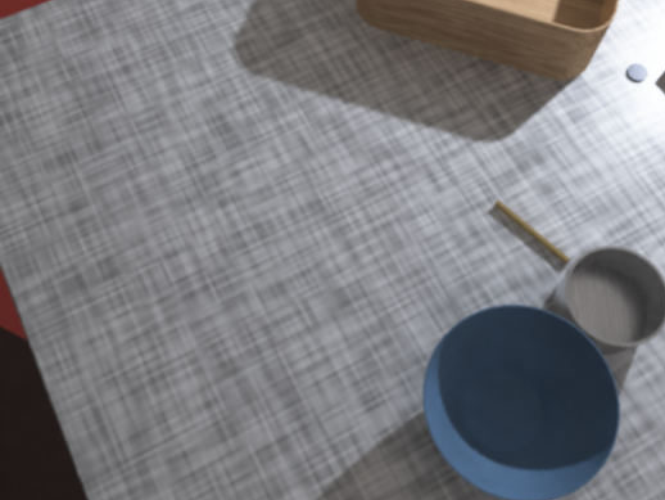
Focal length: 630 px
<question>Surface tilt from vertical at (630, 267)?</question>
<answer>About 4 degrees</answer>
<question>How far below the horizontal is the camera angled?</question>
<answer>About 67 degrees</answer>
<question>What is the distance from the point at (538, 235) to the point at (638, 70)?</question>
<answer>About 20 centimeters</answer>
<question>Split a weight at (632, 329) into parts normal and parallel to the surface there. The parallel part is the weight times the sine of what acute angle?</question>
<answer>About 1 degree</answer>
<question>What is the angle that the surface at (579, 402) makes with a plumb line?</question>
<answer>About 36 degrees</answer>
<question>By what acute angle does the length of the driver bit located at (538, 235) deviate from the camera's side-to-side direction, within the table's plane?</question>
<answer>About 45 degrees</answer>
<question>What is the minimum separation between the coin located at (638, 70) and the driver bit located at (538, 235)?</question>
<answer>About 18 centimeters</answer>
